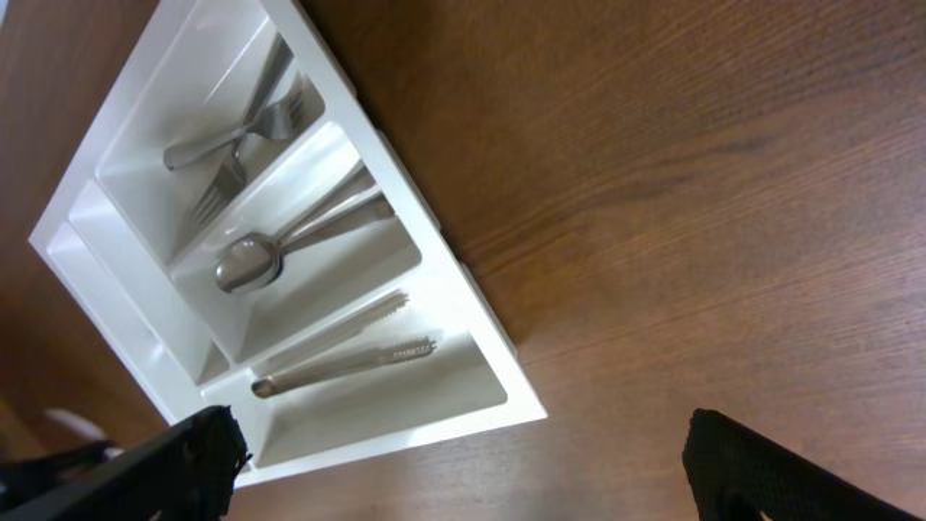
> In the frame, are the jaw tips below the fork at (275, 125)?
yep
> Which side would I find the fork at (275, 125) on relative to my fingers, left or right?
left
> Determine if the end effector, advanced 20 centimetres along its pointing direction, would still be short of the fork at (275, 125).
yep
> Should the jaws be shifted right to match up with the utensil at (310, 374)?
nope
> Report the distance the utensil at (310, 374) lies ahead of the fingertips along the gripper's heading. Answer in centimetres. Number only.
27.6
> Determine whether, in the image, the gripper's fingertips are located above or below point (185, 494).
above
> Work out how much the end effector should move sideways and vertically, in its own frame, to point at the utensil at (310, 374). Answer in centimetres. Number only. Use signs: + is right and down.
-13.9, 20.4
